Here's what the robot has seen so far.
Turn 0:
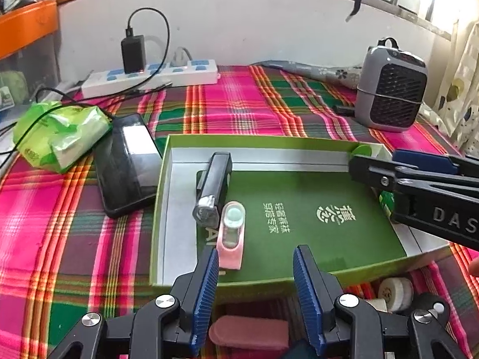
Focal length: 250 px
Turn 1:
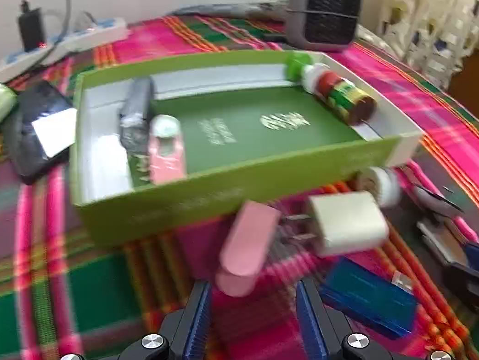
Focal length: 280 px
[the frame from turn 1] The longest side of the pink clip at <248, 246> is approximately 4.8 centimeters.
